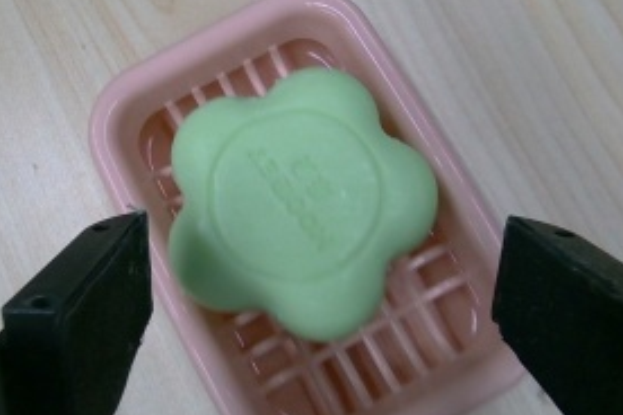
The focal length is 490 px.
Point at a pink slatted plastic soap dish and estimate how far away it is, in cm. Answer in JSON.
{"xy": [463, 215], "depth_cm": 12.9}
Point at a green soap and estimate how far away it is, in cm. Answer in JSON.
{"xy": [301, 199], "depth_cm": 10.7}
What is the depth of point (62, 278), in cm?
7.0
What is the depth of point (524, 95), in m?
0.16
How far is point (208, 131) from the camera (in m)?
0.11
